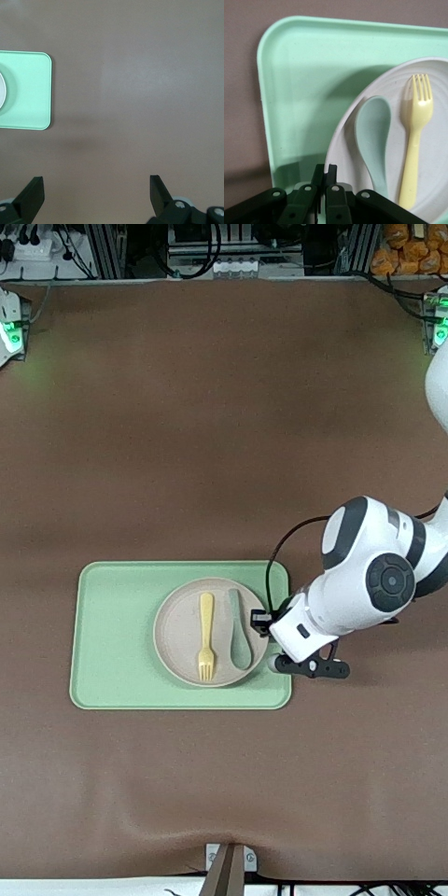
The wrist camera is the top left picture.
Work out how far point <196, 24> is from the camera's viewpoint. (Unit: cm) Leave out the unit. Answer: 59.8
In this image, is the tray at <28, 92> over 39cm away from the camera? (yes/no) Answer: Yes
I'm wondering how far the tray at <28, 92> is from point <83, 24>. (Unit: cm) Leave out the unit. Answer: 30.1
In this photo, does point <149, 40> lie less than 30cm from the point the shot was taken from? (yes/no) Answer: No
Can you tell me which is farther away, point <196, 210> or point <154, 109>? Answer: point <154, 109>
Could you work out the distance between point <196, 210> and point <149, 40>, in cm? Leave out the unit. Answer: 58.5
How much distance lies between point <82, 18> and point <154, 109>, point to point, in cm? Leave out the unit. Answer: 39.3
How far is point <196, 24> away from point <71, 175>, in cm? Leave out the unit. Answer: 67.7
